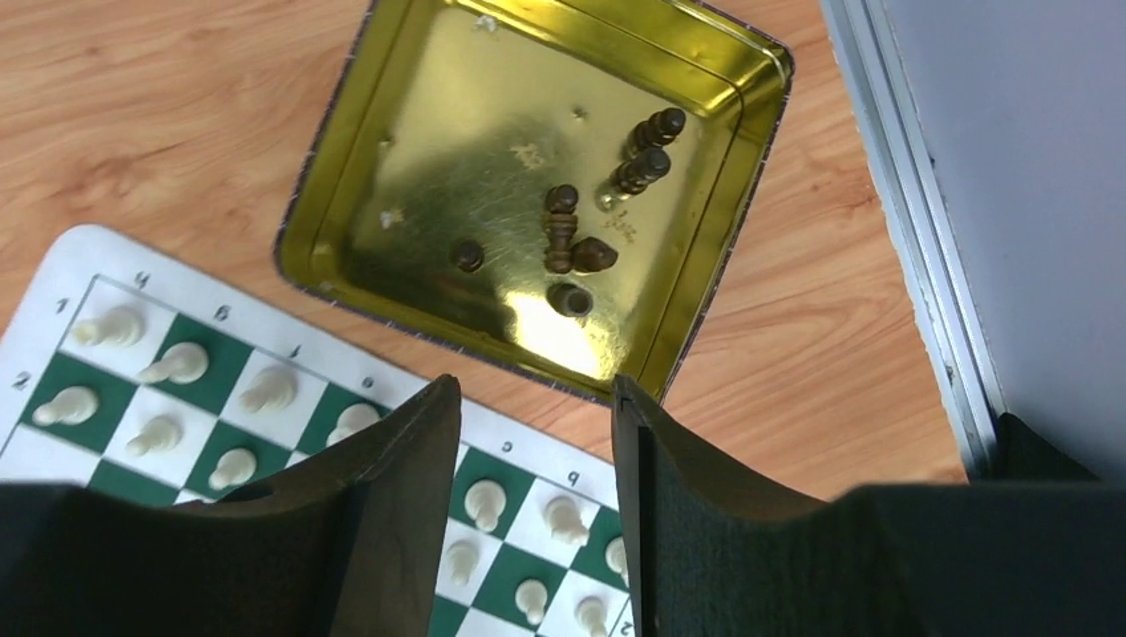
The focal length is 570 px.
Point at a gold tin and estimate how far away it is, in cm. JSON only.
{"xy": [498, 92], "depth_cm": 27.4}
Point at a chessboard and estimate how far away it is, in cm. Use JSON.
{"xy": [150, 418], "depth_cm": 26.0}
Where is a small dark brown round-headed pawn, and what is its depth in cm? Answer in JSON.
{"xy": [592, 255], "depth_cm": 25.3}
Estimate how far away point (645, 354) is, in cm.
29.0
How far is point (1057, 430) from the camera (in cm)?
34.3
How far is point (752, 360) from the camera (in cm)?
30.2
